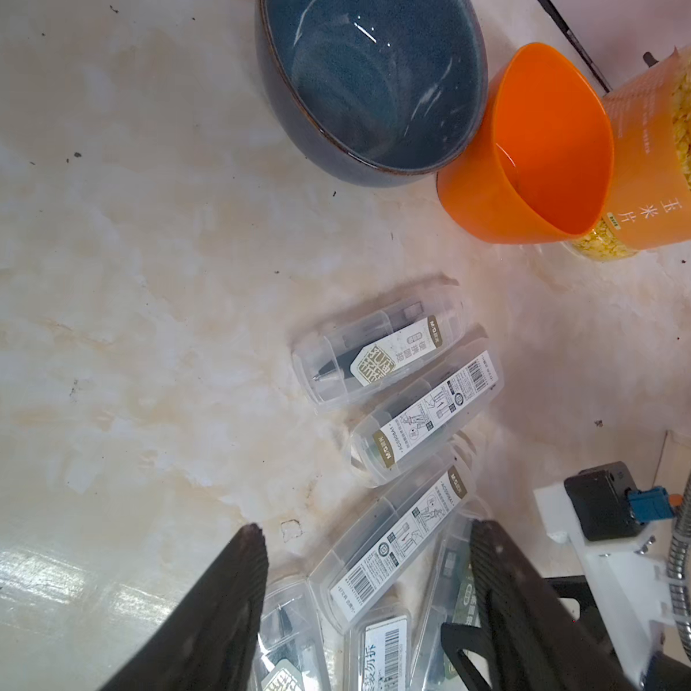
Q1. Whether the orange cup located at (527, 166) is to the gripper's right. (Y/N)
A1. Y

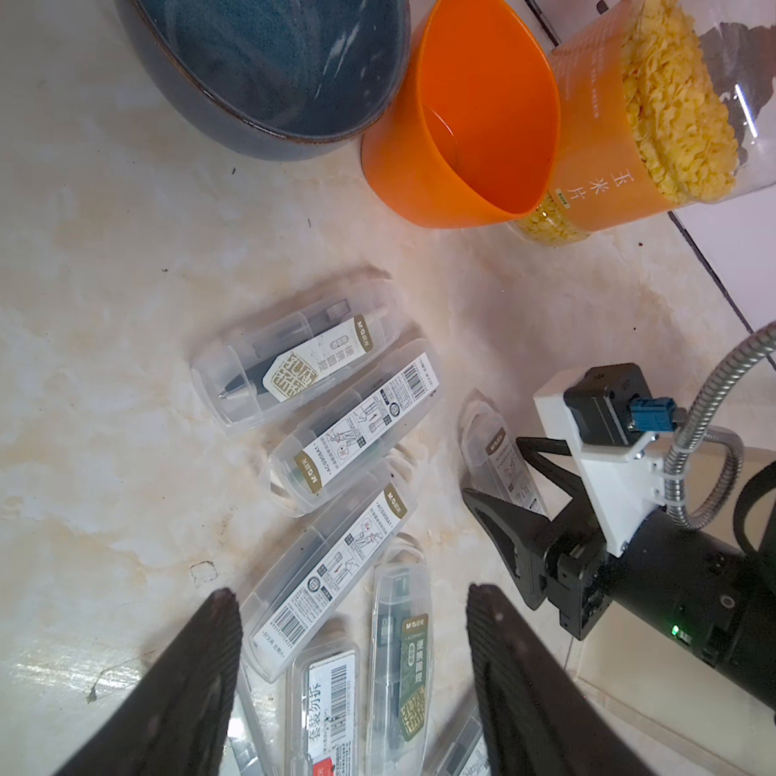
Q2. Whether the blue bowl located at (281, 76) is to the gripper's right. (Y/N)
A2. N

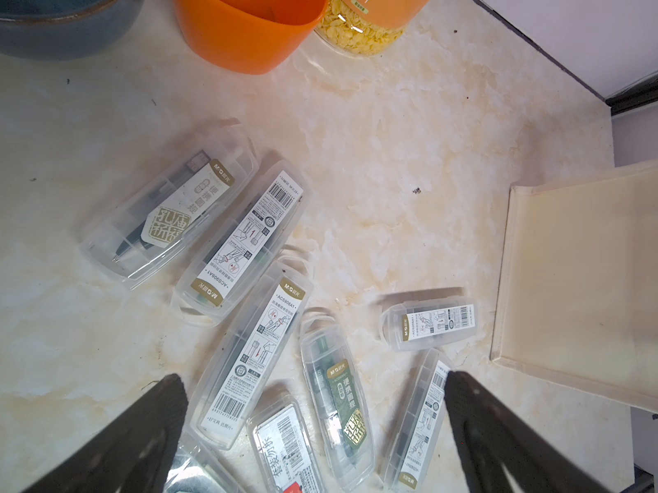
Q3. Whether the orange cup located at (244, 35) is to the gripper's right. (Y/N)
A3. N

